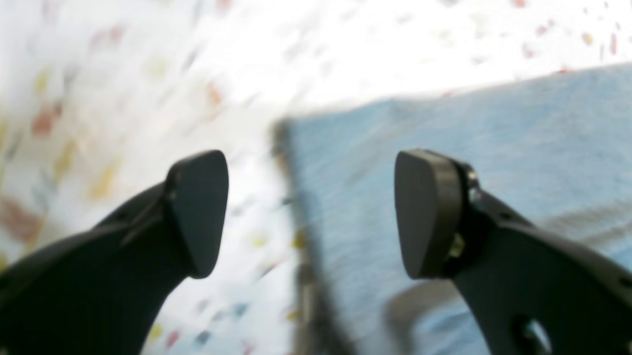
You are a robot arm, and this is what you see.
Question: What's the depth to the point at (224, 9)? Reply in plain English.
Answer: 0.176 m from the camera.

Question: The point at (459, 308) and the point at (567, 112): distance? Reply in plain English.
Answer: Somewhere around 0.176 m.

Question: From this vantage point, how far off is the point at (452, 87)? Reply in plain English.
Answer: Close to 0.211 m.

Question: For the point at (470, 26) and the point at (131, 66), whose distance to the camera is larger? Reply in plain English.
Answer: The point at (470, 26) is farther.

Question: Taking depth into account, what's the distance between the point at (319, 216) and the point at (131, 66)? Reply in plain English.
Answer: That's roughly 0.132 m.

Question: Under 0.5 m from the camera, the point at (459, 308)?
Answer: yes

Question: Depth of the point at (319, 216) from the viewer? Reply in plain English.
Answer: 0.182 m or so.

Question: How far does the point at (567, 112) lie from the point of view of this shot? Reply in plain English.
Answer: I'd estimate 0.234 m.

